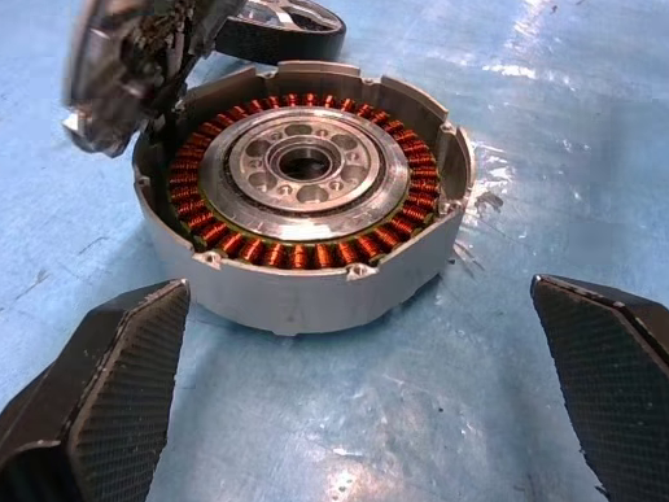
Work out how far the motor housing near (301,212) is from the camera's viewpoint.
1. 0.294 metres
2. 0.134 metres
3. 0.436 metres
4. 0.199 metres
2
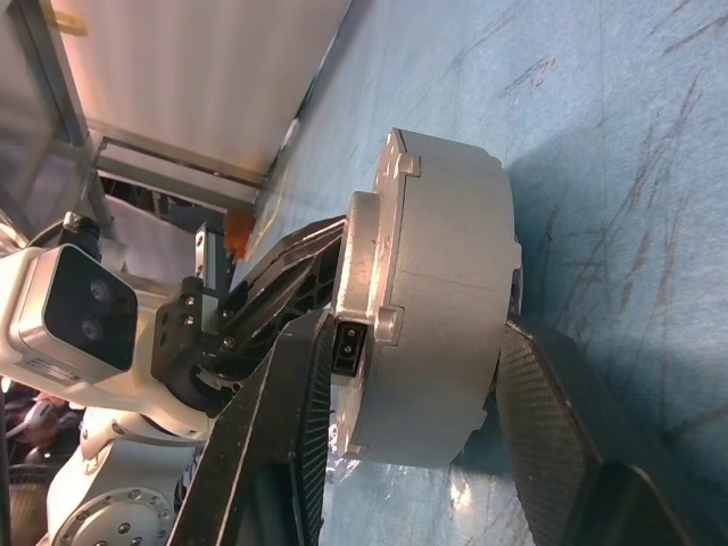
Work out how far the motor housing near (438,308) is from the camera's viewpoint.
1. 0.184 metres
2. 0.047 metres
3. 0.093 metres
3
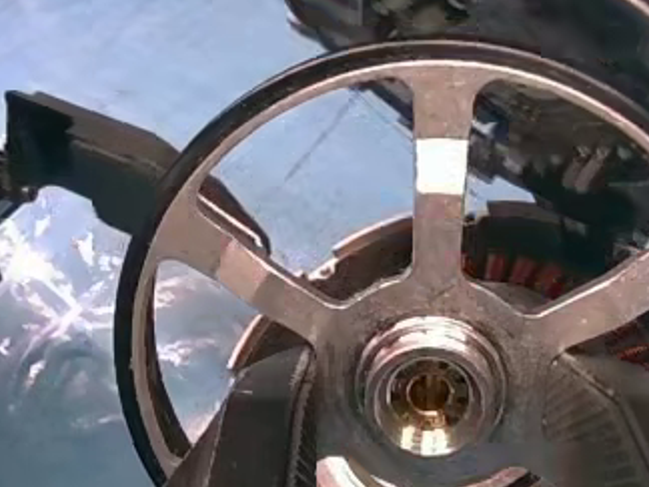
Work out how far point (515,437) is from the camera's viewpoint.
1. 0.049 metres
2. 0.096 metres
2
